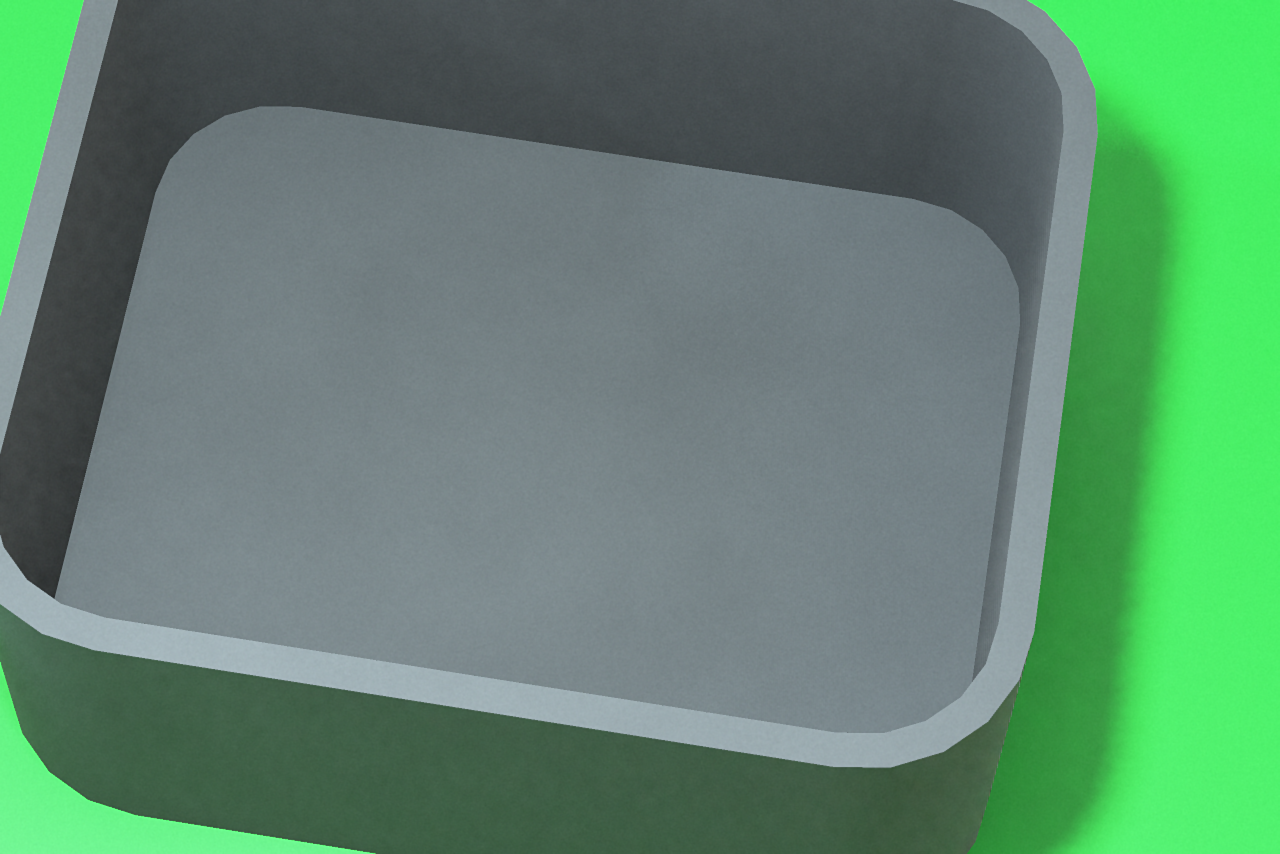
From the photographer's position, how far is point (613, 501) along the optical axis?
2.470ft

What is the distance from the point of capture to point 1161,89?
0.800 meters

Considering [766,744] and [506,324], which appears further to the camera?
[506,324]

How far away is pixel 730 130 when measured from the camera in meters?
0.772

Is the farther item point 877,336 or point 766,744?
point 877,336

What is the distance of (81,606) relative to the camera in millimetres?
741

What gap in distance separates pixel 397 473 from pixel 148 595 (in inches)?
2.05

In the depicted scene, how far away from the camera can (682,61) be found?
2.469ft

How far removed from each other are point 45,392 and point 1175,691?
0.701 feet

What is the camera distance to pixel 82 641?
25.97 inches

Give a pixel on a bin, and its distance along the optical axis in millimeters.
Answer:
(541, 417), 761 millimeters

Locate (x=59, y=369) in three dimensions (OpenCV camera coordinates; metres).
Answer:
(-0.103, -0.010, 0.714)

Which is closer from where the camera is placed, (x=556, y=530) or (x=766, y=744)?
(x=766, y=744)

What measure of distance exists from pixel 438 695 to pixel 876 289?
0.519 feet

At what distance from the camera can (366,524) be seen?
0.750 meters

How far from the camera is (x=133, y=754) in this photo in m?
0.699

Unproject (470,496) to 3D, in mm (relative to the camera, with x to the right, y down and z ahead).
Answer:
(-32, 13, 753)
